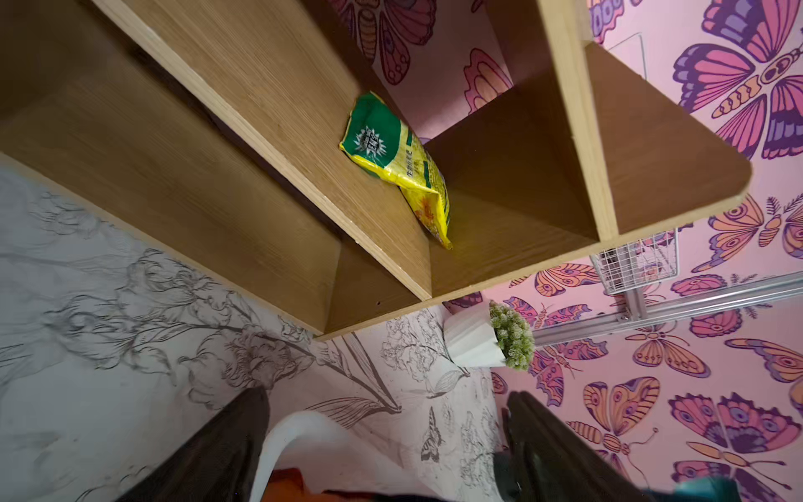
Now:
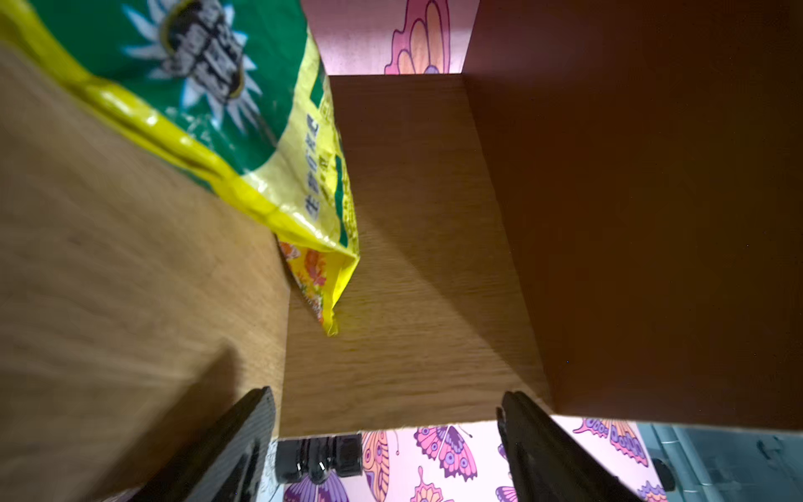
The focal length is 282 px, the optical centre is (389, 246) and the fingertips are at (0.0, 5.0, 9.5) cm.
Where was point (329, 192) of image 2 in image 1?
[420, 172]
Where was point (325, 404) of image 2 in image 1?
[451, 279]
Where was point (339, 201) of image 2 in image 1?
[426, 175]
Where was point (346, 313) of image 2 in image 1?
[456, 238]
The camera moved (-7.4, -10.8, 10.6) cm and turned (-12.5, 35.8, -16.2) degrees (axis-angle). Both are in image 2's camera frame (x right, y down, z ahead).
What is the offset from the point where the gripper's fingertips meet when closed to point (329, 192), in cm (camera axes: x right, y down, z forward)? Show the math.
Match in image 1: (420, 172)
Lens distortion: small
With the camera's turn undone = (420, 172) rotated by (12.5, -35.8, 16.2) degrees = (262, 72)
Disparity in y = 72 − 192 = -120 px
Pixels from centre = 72 − 246 = -174 px
Depth = (focal length × move down − pixels from centre × move ahead) ÷ disparity = (282 × (-10.8) − (-174) × 10.6) ÷ (-120) = (-3045.6 − (-1844.4)) ÷ (-120) = -1201.2 ÷ (-120) = 10.0 cm
Right of the camera = (x − centre x) × depth ÷ focal length = (329 − 389) × 10.0 ÷ 282 = -2.1 cm
Down from the camera = (y − centre y) × depth ÷ focal length = (192 − 246) × 10.0 ÷ 282 = -1.9 cm
Offset = (right, down, depth) − fingertips = (-2.1, -1.9, 10.0) − (0.0, 5.0, 9.5) = (-2.1, -6.9, 0.5) cm
Would the fingertips close on that exact spot? no
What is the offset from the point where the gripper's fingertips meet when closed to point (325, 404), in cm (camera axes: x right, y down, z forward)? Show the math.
Match in image 1: (451, 279)
Lens distortion: small
With the camera's turn undone = (451, 279) rotated by (12.5, -35.8, 16.2) degrees = (265, 206)
Disparity in y = 206 − 404 = -198 px
Pixels from centre = 206 − 246 = -40 px
Depth = (focal length × move down − pixels from centre × move ahead) ÷ disparity = (282 × (-10.8) − (-40) × 10.6) ÷ (-198) = (-3045.6 − (-424)) ÷ (-198) = -2621.6 ÷ (-198) = 13.2 cm
Right of the camera ≈ -3.0 cm
Down from the camera ≈ 6.9 cm
Offset = (right, down, depth) − fingertips = (-3.0, 6.9, 13.2) − (0.0, 5.0, 9.5) = (-3.0, 1.9, 3.7) cm
Would the fingertips close on that exact spot? no
